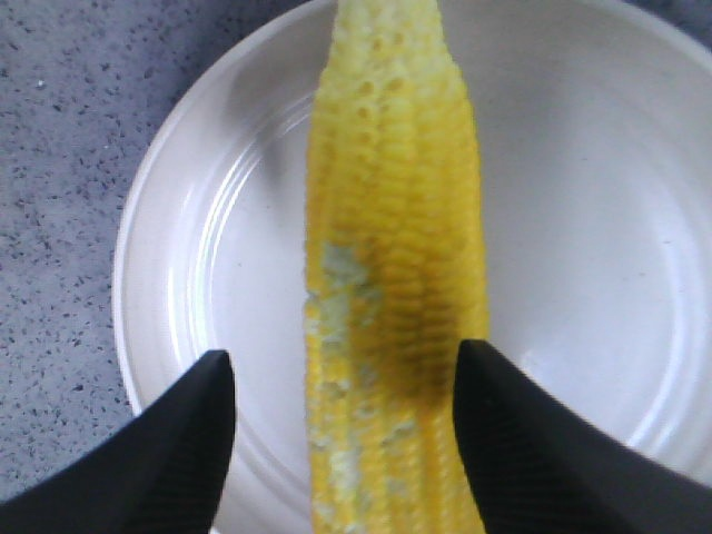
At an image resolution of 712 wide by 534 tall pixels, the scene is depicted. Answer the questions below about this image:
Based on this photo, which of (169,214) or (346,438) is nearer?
(346,438)

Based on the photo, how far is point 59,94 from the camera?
19.7cm

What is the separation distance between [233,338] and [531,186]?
0.357 feet

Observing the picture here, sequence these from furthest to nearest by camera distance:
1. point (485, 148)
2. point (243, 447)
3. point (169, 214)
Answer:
1. point (243, 447)
2. point (169, 214)
3. point (485, 148)

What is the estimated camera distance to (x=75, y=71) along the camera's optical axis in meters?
0.194

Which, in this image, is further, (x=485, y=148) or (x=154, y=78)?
(x=154, y=78)

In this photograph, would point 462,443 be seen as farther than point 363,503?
No

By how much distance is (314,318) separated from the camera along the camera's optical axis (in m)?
0.132

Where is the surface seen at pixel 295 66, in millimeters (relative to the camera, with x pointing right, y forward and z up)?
(-13, 152, 48)

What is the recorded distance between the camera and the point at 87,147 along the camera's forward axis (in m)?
0.199

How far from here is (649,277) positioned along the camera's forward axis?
0.489 feet

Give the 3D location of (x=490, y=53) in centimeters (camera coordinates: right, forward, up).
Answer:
(3.7, 13.8, 4.6)

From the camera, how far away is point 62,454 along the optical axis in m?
0.231

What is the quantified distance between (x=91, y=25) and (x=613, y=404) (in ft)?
0.671

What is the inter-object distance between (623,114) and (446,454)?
0.092m

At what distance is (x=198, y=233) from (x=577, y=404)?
128 millimetres

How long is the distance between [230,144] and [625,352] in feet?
0.422

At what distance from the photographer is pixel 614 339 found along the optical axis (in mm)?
156

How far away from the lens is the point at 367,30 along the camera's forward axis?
11.6 cm

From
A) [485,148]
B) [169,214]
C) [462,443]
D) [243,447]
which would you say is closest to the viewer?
[462,443]

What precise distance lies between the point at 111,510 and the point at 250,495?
14.2 cm

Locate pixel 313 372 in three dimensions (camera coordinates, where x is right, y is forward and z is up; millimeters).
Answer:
(-7, 136, -32)

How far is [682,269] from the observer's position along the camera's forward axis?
14.5 cm
